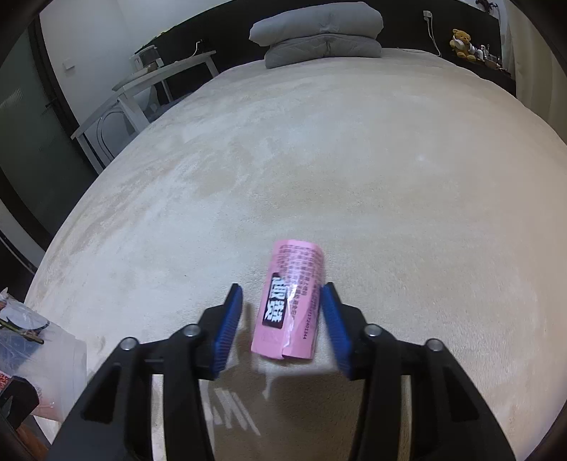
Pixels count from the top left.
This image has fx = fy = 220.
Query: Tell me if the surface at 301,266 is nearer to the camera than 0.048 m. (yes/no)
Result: no
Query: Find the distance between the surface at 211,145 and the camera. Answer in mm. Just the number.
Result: 309
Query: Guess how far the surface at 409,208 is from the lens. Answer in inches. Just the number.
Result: 6.0
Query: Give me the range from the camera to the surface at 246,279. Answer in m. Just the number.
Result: 0.150
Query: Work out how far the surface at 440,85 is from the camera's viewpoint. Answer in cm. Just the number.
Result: 35.6
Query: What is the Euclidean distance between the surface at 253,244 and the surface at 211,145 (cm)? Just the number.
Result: 21.8
